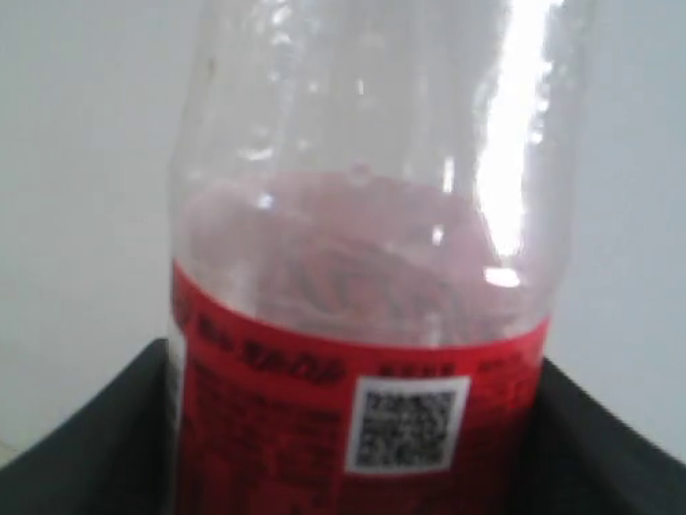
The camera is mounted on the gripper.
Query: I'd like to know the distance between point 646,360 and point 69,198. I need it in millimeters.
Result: Around 358 millimeters, point to point.
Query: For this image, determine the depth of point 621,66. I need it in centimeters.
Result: It's about 30.3 centimeters away.
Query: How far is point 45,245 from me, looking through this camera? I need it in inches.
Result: Around 17.4 inches.
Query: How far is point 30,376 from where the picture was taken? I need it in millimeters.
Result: Depth: 518 millimeters.
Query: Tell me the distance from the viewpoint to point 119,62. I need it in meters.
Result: About 0.359 meters.
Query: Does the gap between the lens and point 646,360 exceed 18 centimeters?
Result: Yes.
